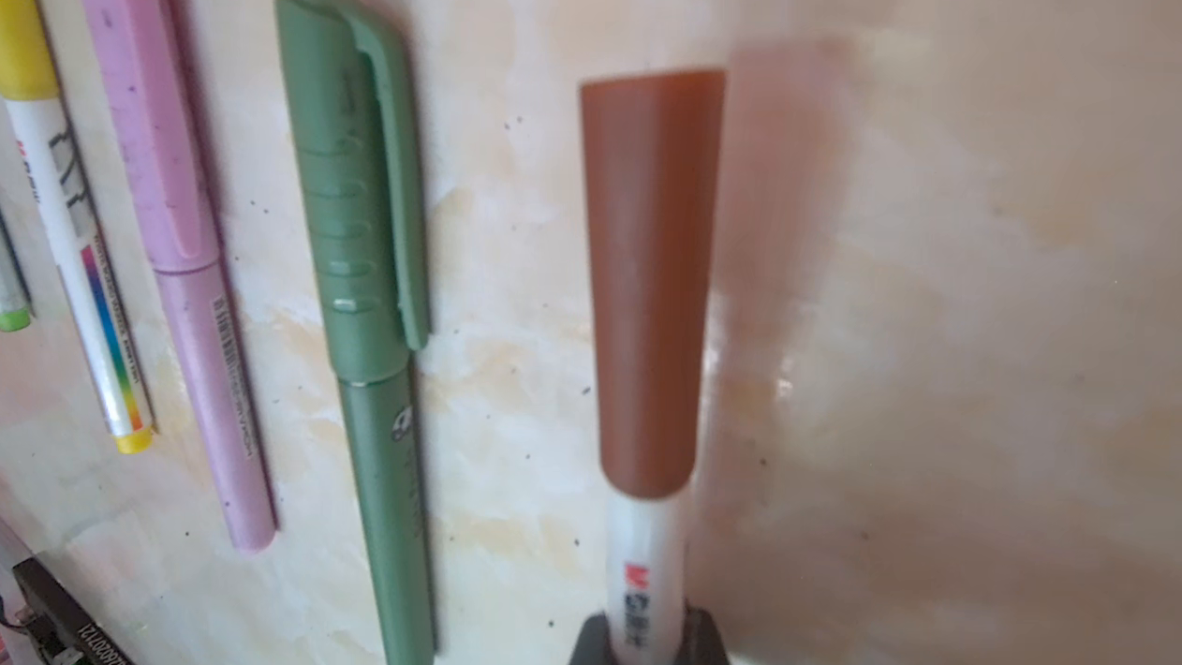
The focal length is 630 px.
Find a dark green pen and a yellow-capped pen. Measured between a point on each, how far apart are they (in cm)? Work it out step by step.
Dark green pen: at (369, 296), depth ~ 10.0 cm
Yellow-capped pen: at (27, 141), depth ~ 15.3 cm
Gap in the image plane ~ 11.2 cm
Depth gap = 15.3 - 10.0 = 5.3 cm
Total distance = sqrt(gap in the image plane**2 + depth gap**2) = sqrt(11.2**2 + 5.3**2) = 12.4 cm
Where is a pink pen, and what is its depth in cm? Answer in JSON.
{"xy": [174, 218], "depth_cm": 12.3}
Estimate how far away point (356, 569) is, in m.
0.157
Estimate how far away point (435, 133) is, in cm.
9.5
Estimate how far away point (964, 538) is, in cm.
7.2
